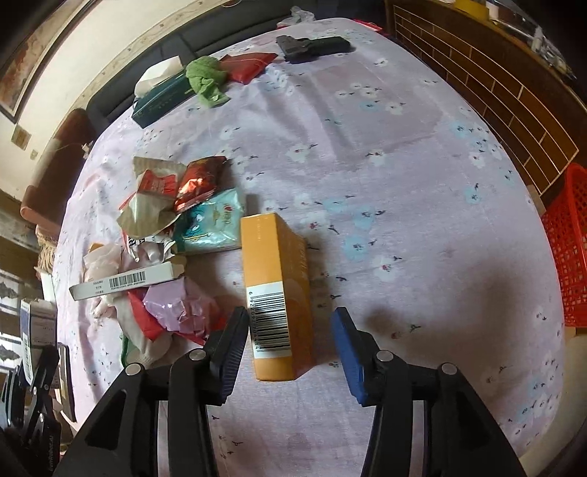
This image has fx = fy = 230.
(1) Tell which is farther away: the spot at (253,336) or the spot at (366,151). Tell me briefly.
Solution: The farther one is the spot at (366,151).
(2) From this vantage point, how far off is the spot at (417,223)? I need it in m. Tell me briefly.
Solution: That's 0.154 meters.
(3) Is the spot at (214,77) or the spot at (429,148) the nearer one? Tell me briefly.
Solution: I'd say the spot at (429,148).
